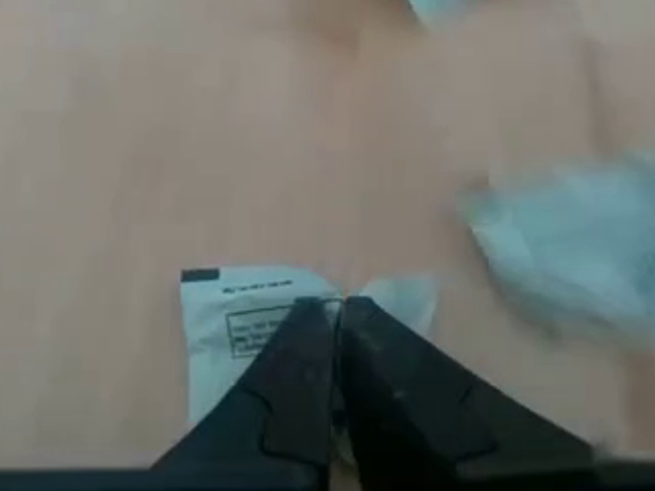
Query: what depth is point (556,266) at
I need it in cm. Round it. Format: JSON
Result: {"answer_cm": 11}
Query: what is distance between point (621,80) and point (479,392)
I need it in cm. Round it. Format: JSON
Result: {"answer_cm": 7}
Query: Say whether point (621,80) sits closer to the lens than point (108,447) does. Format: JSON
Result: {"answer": false}
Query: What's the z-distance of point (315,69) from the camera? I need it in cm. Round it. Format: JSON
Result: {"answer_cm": 12}
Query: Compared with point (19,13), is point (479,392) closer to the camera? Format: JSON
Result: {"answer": true}
